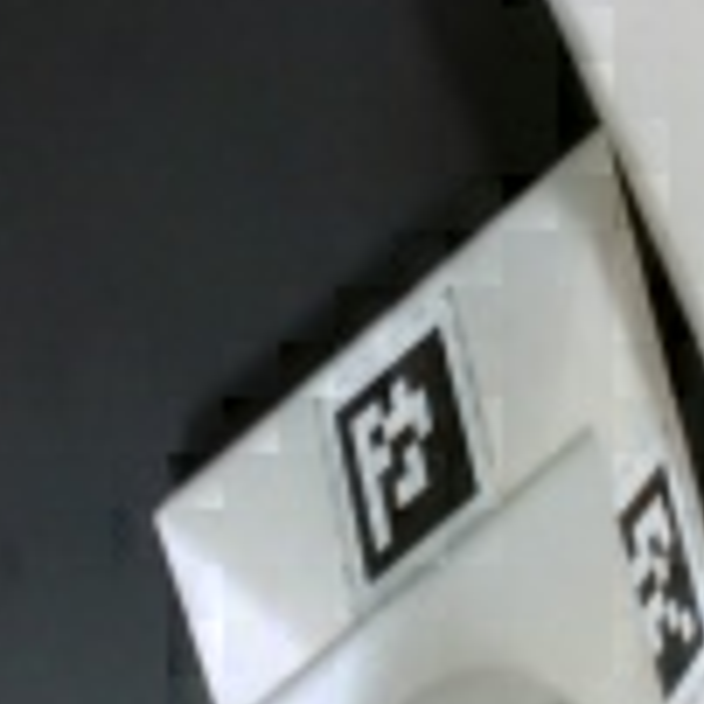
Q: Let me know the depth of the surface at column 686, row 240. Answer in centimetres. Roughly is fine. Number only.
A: 16
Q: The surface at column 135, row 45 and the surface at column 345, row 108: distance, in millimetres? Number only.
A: 36
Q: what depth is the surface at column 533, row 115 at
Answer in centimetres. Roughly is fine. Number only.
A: 19
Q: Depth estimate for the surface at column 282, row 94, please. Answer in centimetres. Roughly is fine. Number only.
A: 20
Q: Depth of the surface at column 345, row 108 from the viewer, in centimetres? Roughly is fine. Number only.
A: 20
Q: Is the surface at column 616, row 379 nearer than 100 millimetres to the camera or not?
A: no
